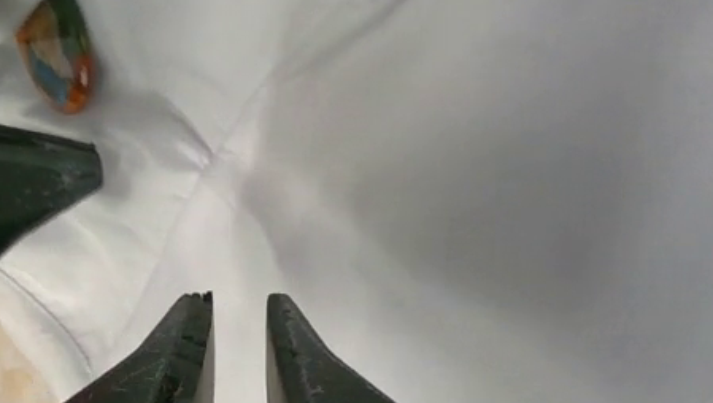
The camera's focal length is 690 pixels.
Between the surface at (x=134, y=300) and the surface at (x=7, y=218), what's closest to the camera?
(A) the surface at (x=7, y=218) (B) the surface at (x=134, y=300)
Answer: A
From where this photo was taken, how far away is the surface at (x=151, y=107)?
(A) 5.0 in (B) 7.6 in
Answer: B
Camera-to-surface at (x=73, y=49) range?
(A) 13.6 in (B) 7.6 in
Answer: B
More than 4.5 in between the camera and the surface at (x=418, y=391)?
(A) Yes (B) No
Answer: A
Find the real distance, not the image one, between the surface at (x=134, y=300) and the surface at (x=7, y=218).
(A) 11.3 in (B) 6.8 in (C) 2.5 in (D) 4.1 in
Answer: C
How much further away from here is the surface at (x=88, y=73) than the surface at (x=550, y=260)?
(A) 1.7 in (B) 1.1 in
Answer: A
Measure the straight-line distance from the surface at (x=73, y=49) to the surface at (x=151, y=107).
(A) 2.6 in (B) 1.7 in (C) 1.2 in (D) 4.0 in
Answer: C
